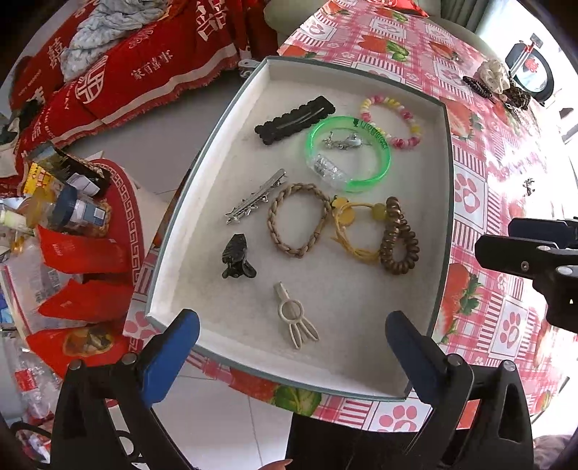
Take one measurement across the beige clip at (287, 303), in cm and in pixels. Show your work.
True size ≈ 4.9 cm
Edges: (277, 282), (304, 337)
Size in pixels = √((304 - 277)² + (337 - 282)²) = 61 px
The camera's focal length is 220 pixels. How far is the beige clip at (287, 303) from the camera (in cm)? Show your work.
Depth = focal length · true size / size in pixels = 220 · 4.9 / 61 = 17.7 cm
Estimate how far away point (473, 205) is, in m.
0.180
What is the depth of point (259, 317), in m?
0.169
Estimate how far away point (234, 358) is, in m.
0.142
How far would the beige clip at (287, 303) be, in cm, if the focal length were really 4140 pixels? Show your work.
Depth = focal length · true size / size in pixels = 4140 · 4.9 / 61 = 332.6 cm
